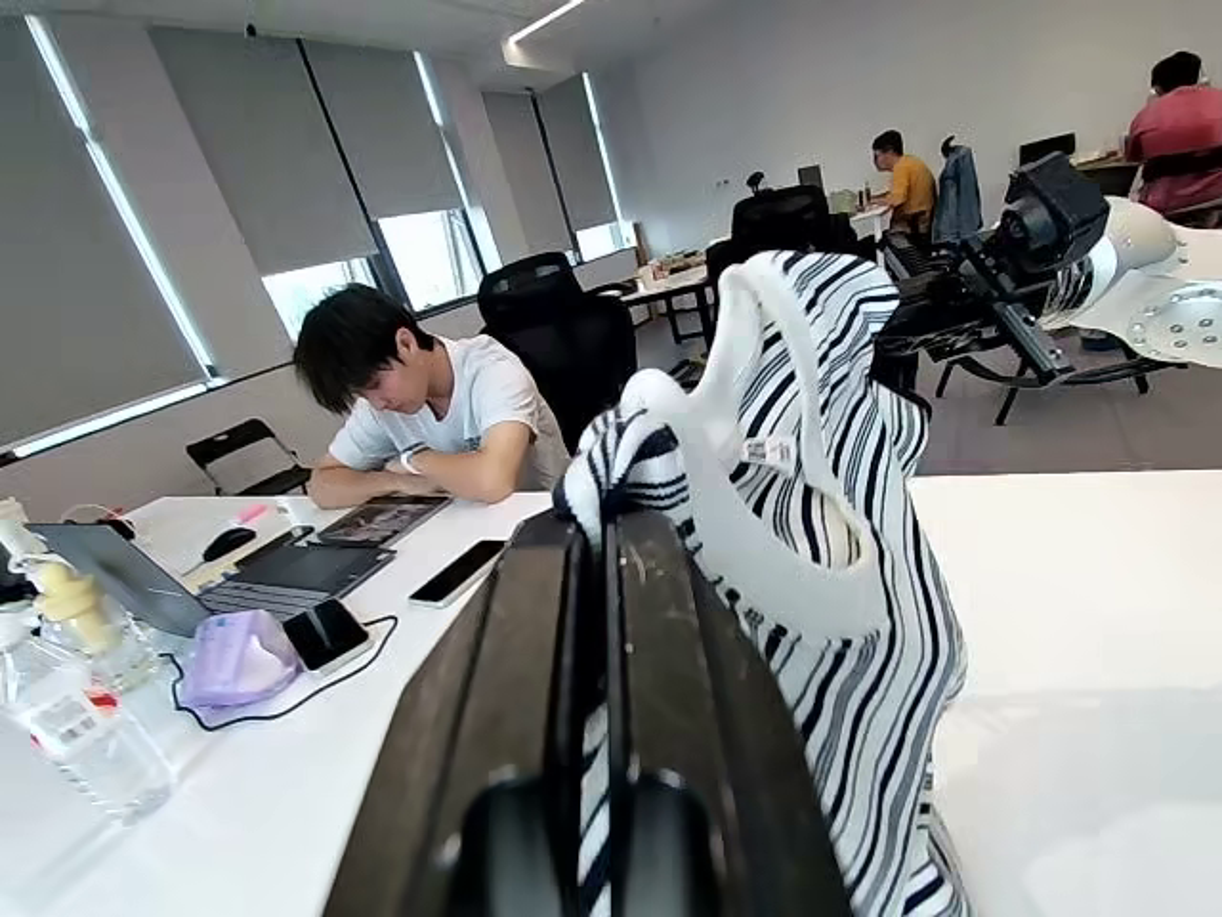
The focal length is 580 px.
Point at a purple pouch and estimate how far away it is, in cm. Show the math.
Location: (243, 663)
Endpoints: (233, 614), (243, 704)
Size in the image = √((243 - 233)² + (704 - 614)²) = 91 px
True size ≈ 10.5 cm
Distance = focal length × true size / size in the image = 580 × 10.5 / 91 = 66.9 cm
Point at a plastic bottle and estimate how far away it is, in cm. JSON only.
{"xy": [52, 698], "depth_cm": 50.1}
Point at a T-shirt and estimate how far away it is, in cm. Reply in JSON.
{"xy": [493, 386], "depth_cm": 111.5}
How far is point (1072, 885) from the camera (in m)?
0.322
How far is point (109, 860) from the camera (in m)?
0.524
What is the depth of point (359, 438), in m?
1.257
